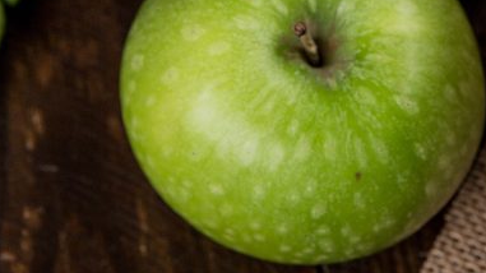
1. Can you tell how far the green apple is from the camera? Reply in plain English.
I'd say 47.3 centimetres.
